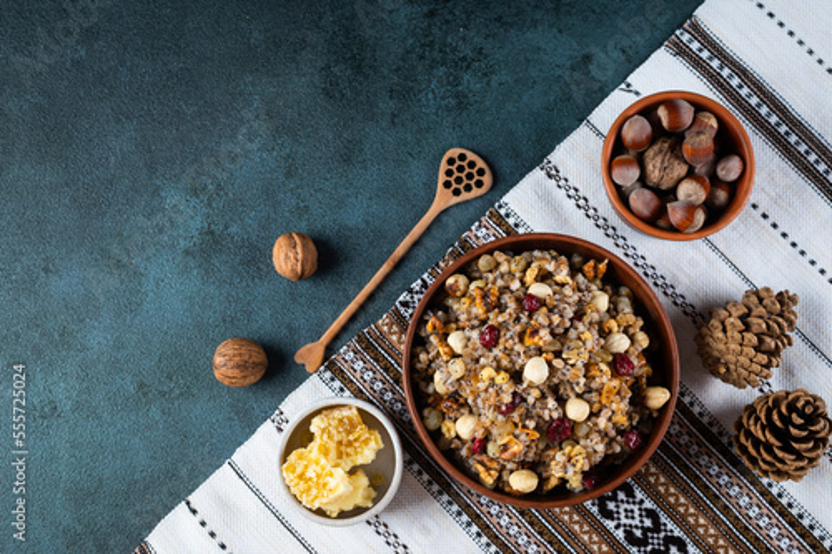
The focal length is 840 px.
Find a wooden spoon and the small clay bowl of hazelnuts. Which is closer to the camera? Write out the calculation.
Wooden spoon: at (448, 193), depth ≈ 66.2 cm
Small clay bowl of hazelnuts: at (678, 165), depth ≈ 58.4 cm
Comparison: 58.4 < 66.2
Answer: small clay bowl of hazelnuts
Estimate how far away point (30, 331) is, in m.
0.683
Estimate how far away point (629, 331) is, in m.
0.568
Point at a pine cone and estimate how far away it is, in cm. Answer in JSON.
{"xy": [747, 336], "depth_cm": 58.7}
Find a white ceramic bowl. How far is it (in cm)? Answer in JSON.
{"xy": [378, 466], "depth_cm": 62.2}
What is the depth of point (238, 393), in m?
0.669
